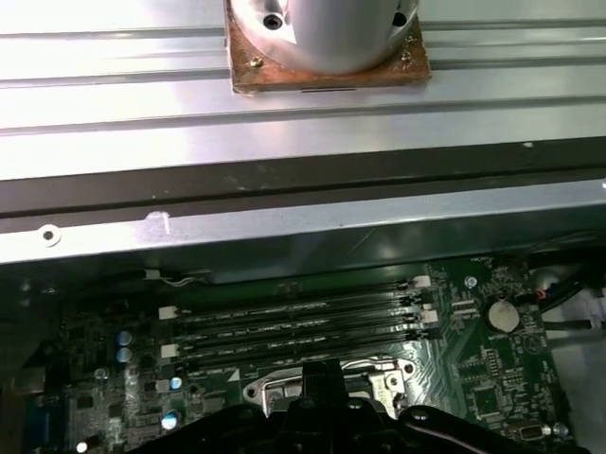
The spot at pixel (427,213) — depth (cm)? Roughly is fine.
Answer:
9
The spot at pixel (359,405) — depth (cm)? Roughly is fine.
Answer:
11
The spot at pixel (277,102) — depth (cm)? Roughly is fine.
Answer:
29
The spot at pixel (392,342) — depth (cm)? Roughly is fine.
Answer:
23
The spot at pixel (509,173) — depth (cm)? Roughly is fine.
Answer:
10
